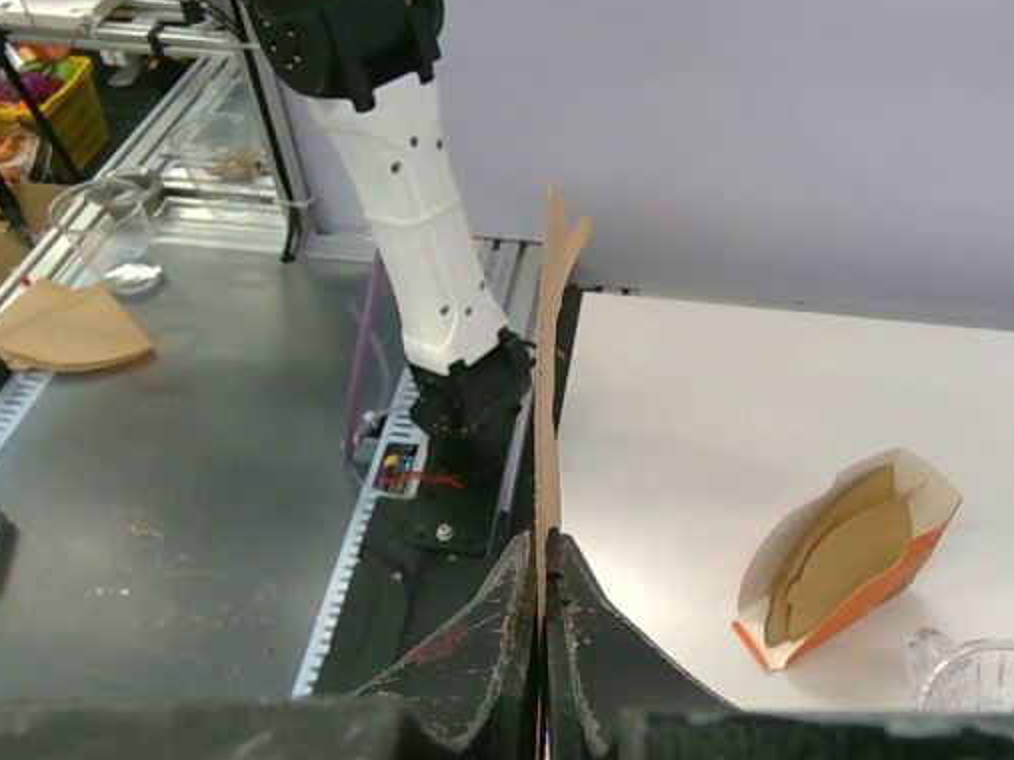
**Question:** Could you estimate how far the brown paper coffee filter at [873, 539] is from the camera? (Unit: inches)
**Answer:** I'd estimate 22.1 in.

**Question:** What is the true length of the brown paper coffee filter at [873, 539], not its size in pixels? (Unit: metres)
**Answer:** That's around 0.109 m.

